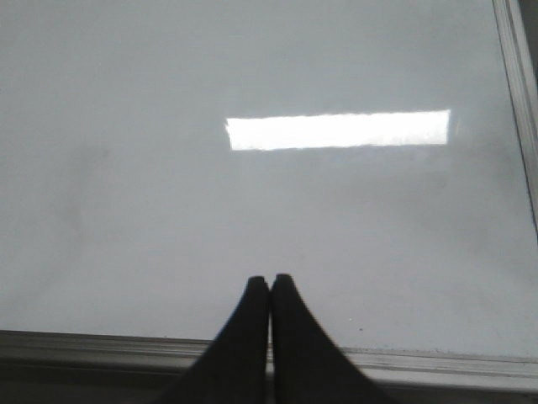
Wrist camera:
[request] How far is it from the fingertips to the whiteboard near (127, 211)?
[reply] 225 mm
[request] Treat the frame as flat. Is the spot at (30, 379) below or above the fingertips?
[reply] below
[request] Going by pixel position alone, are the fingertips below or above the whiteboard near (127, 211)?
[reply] below
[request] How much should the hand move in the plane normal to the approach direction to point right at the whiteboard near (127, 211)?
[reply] left: 108 mm, down: 52 mm
